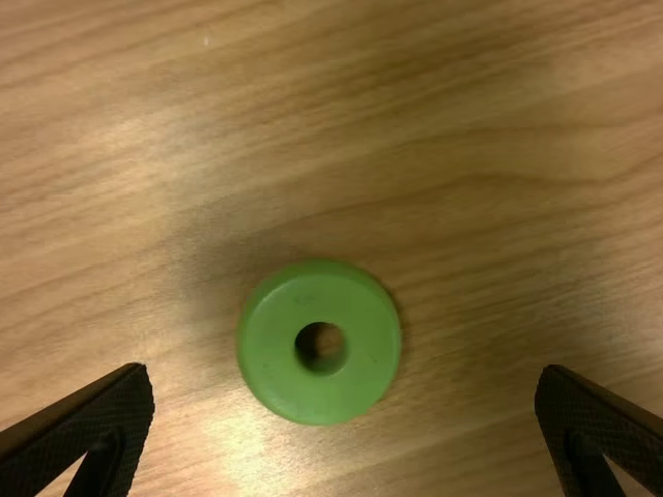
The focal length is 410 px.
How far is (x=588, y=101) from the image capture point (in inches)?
5.68

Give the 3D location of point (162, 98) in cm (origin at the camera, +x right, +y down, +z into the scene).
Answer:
(-5.8, -4.9, 13.5)

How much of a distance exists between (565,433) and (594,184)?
4.26 inches

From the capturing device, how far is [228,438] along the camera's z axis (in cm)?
14.3

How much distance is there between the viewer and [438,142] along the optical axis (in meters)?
0.14

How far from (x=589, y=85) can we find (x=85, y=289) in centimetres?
19.1

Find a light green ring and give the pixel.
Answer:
(319,343)

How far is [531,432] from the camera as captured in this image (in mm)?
150

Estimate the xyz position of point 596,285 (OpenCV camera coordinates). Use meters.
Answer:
(0.096, 0.014, 0.148)

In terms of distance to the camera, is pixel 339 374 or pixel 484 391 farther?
pixel 484 391

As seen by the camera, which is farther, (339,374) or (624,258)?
(624,258)

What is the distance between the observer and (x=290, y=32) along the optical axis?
0.14 m

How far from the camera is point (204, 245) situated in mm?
139

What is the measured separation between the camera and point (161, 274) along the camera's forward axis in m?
0.14

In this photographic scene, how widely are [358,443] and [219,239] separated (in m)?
0.09

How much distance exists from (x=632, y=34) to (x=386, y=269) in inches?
4.80

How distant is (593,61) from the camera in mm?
143
